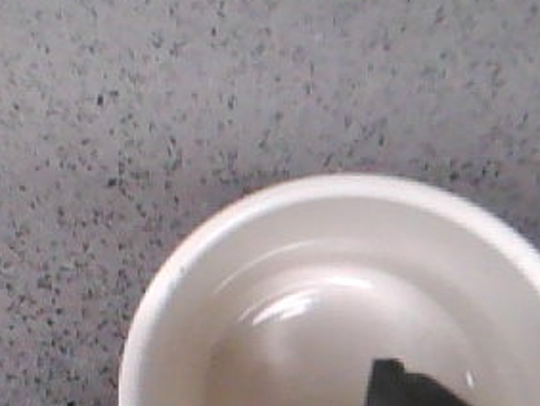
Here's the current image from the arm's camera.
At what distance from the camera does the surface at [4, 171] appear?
Around 29.0 cm
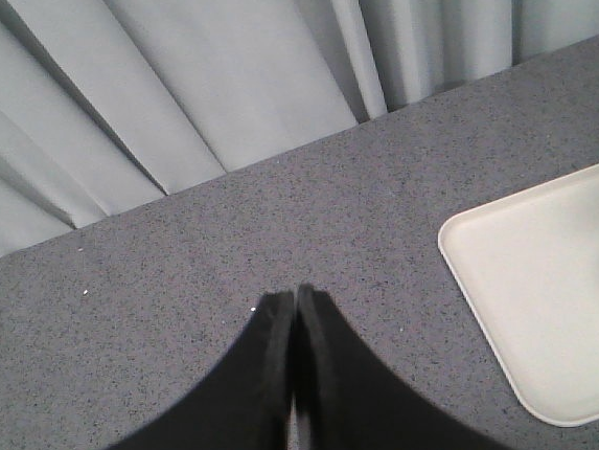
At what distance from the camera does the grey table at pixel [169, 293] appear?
Around 59.7 cm
